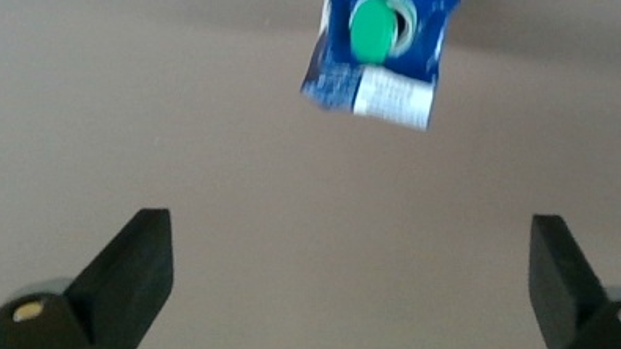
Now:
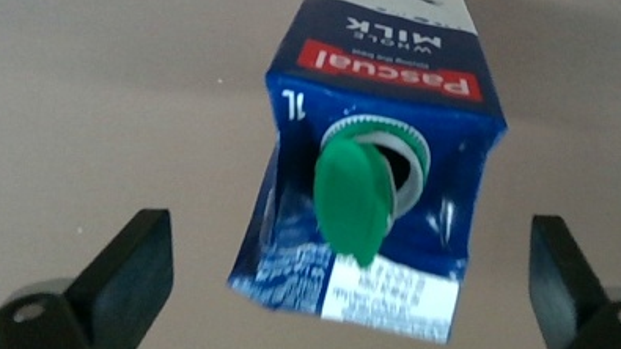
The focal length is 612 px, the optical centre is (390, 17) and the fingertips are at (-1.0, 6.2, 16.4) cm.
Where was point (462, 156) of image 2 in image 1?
[436, 15]
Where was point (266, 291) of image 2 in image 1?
[323, 95]
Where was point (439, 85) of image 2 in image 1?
out of view
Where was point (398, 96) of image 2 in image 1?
out of view
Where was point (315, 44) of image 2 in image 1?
out of view
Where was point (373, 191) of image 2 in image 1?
[385, 25]
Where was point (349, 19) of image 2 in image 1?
out of view
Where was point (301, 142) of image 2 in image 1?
[342, 9]
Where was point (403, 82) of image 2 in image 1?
out of view
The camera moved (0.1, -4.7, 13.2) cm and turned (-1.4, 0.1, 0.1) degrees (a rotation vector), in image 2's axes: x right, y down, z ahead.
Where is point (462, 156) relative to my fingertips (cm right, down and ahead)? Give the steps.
Match in image 1: (436, 15)
Lens distortion: small
Without the rotation = (436, 15) rotated by (1.4, -0.1, -0.1) degrees = (435, 0)
Shift in y = 0 - 156 = -156 px
Pixels from centre = 0 - 17 = -17 px
Depth = (focal length * move down - pixels from centre * move ahead) / shift = (612 * (-4.7) - (-17) * 13.2) / (-156) = (-2876.4 - (-224.4)) / (-156) = -2652 / (-156) = 17.0 cm
Right of the camera = (x - centre x) * depth / focal length = (462 - 390) * 17.0 / 612 = 2.0 cm
Down from the camera = (y - centre y) * depth / focal length = (156 - 17) * 17.0 / 612 = 3.9 cm
From the fingertips = (right, down, depth) - fingertips = (2.0, 3.9, 17.0) - (-1.0, 6.2, 16.4) = (3.0, -2.3, 0.6) cm
Is that point where the fingertips would close? no
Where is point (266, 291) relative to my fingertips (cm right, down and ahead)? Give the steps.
Match in image 1: (323, 95)
Lens distortion: small
Without the rotation = (323, 95) rotated by (1.4, -0.1, -0.1) degrees = (322, 80)
Shift in y = 80 - 291 = -211 px
Pixels from centre = 80 - 17 = 63 px
Depth = (focal length * move down - pixels from centre * move ahead) / shift = (612 * (-4.7) - 63 * 13.2) / (-211) = (-2876.4 - 831.6) / (-211) = -3708 / (-211) = 17.6 cm
Right of the camera = (x - centre x) * depth / focal length = (266 - 390) * 17.6 / 612 = -3.6 cm
Down from the camera = (y - centre y) * depth / focal length = (291 - 17) * 17.6 / 612 = 7.9 cm
From the fingertips = (right, down, depth) - fingertips = (-3.6, 7.9, 17.6) - (-1.0, 6.2, 16.4) = (-2.6, 1.7, 1.2) cm
Is that point where the fingertips would close? maybe
